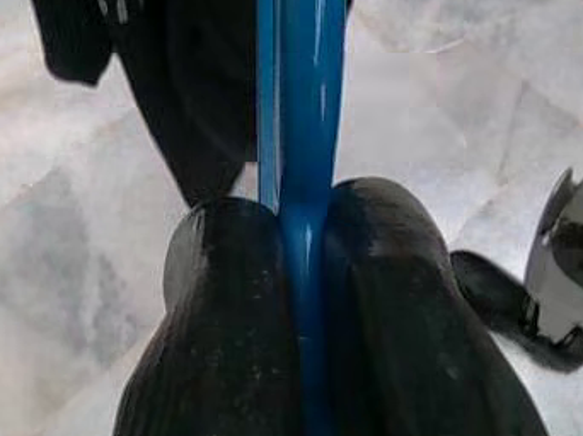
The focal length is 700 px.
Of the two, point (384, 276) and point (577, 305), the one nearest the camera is point (384, 276).
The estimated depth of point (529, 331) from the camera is 809 mm.
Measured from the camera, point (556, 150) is 906 mm away.
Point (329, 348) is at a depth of 80 mm.
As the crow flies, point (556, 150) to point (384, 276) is 904 mm.
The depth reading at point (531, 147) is 905 mm.
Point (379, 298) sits 68 mm from the camera.
